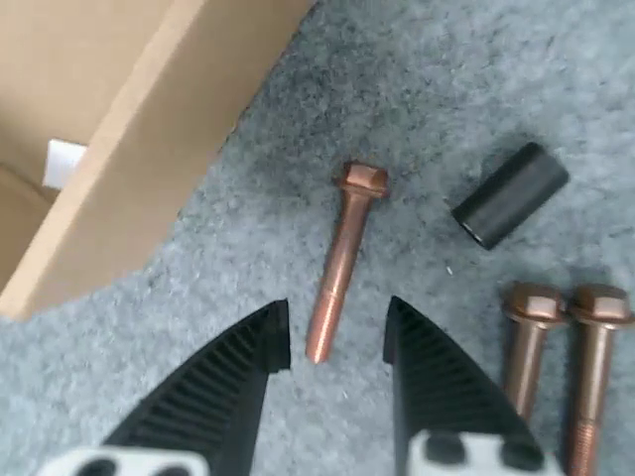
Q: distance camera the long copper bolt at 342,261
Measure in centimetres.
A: 15.7
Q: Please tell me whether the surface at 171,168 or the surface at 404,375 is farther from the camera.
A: surface at 171,168
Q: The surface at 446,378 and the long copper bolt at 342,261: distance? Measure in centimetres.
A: 7.0
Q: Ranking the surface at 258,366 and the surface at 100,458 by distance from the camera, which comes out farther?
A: surface at 258,366
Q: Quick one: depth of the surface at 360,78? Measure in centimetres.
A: 15.7
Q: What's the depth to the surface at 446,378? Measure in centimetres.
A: 9.2
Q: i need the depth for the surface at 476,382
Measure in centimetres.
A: 9.0
